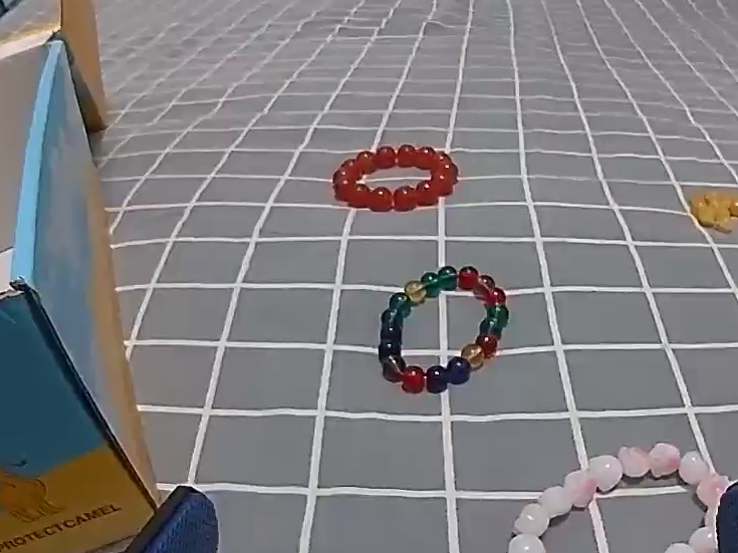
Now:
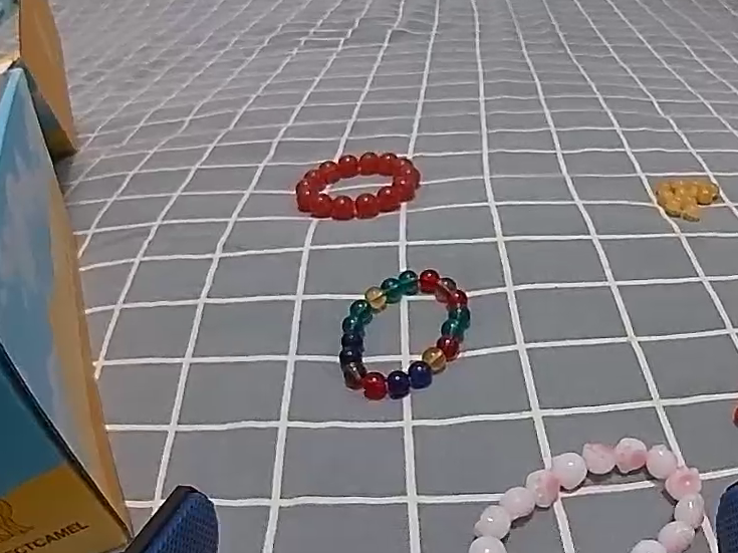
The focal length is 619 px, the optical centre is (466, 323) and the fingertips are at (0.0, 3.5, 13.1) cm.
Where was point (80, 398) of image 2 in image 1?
[115, 379]
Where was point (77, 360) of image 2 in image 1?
[111, 339]
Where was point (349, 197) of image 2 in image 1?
[388, 188]
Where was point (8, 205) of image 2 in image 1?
[53, 179]
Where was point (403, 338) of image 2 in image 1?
[442, 333]
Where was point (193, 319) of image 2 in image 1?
[228, 303]
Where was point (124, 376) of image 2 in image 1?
[156, 357]
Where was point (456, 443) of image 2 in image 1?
[493, 440]
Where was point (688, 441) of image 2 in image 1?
[718, 448]
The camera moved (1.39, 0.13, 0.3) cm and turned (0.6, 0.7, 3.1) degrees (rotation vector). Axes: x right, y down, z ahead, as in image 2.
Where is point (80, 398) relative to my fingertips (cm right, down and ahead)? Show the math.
Match in image 1: (115, 379)
Lens distortion: too large to triangulate
Depth ≈ 20.5 cm
Right of the camera ≈ -15.0 cm
Down from the camera ≈ 2.9 cm
Offset = (right, down, depth) - fingertips = (-15.0, 2.9, 20.5) - (0.0, 3.5, 13.1) = (-15.0, -0.6, 7.4) cm
If I closed now, would that point be between the fingertips? no
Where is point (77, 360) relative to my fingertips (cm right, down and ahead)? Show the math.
Match in image 1: (111, 339)
Lens distortion: too large to triangulate
Depth ≈ 22.6 cm
Right of the camera ≈ -16.6 cm
Down from the camera ≈ 1.6 cm
Offset = (right, down, depth) - fingertips = (-16.6, 1.6, 22.6) - (0.0, 3.5, 13.1) = (-16.6, -1.9, 9.5) cm
If I closed now, would that point be between the fingertips? no
